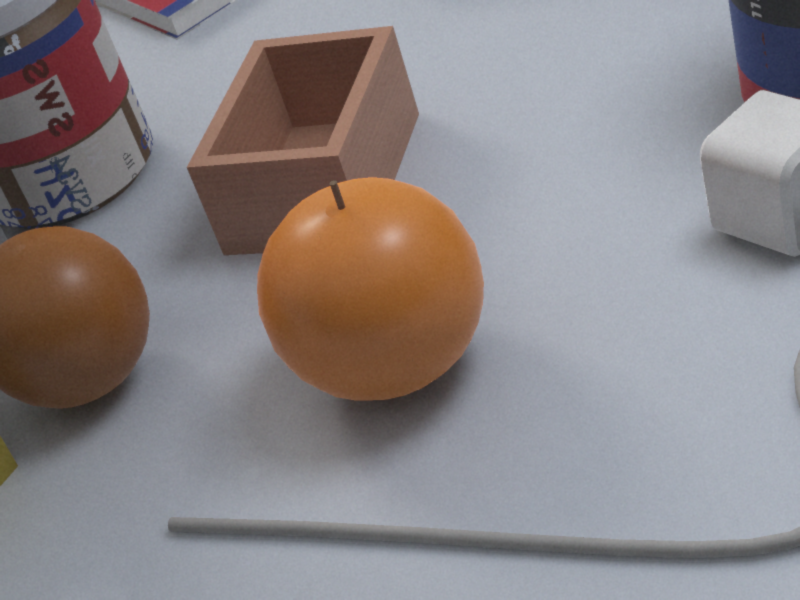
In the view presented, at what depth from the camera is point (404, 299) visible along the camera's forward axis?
491 millimetres

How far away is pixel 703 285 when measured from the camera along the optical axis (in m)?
0.540

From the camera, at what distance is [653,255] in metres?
0.559

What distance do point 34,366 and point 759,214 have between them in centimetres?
25.7

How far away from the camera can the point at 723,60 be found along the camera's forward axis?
0.643 meters

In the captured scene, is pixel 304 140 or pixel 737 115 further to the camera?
pixel 304 140

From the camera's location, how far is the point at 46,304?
1.750 ft

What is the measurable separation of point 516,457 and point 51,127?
26.4cm

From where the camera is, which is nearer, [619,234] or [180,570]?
[180,570]

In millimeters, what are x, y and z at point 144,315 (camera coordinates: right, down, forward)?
(-93, 6, 561)

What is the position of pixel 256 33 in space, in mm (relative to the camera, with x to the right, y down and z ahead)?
(-71, -133, 767)

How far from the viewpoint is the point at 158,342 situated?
59.5 cm

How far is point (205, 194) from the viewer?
1.994 feet

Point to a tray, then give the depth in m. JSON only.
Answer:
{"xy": [299, 114], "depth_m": 0.678}

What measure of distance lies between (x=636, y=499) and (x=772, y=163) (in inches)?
4.97

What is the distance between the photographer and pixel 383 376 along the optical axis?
50.2cm

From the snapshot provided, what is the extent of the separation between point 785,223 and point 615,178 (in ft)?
0.301

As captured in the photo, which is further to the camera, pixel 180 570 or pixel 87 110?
pixel 87 110
